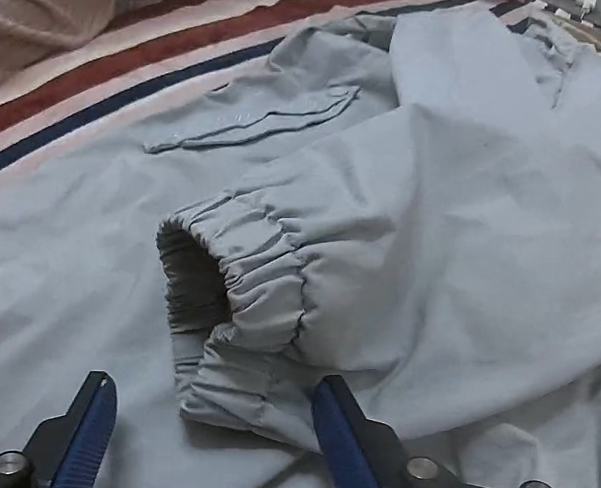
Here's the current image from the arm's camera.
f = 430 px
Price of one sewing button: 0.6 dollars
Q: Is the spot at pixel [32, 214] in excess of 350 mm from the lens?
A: no
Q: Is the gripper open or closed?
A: The gripper is open.
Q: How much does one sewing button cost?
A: One sewing button costs 0.6 dollars.
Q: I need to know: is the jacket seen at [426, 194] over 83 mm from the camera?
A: yes
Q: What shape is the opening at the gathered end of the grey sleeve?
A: The opening is roughly oval.
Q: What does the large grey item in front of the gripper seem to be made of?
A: Thin woven fabric
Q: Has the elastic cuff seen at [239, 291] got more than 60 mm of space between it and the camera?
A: yes
